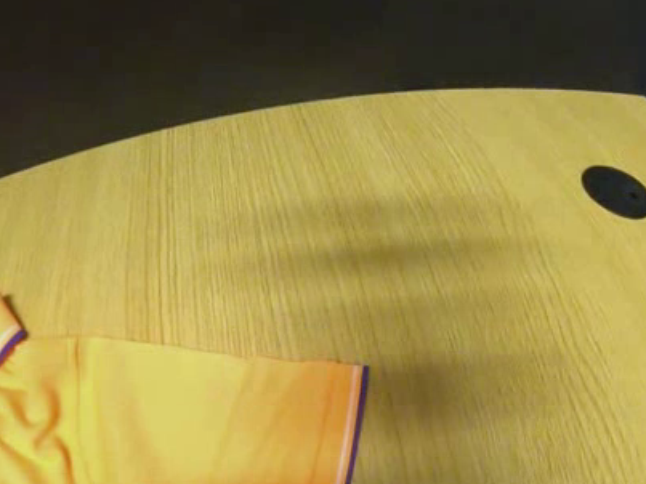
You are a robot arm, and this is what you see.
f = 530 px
depth order the wooden table located at 592,430 vs the point at 435,44 - farther: The point at 435,44.
depth order the point at 449,71 vs the point at 149,16 - farther: The point at 449,71.
depth order the point at 127,414 vs the point at 319,306 - farther: The point at 319,306.
est. distance the wooden table located at 592,430 to the point at 435,44: 30.3 centimetres.
the point at 438,346 camera depth: 23.7 centimetres.
the point at 113,369 z-depth: 23.6 centimetres.
the point at 127,414 → the point at 113,369 length: 3.0 centimetres.
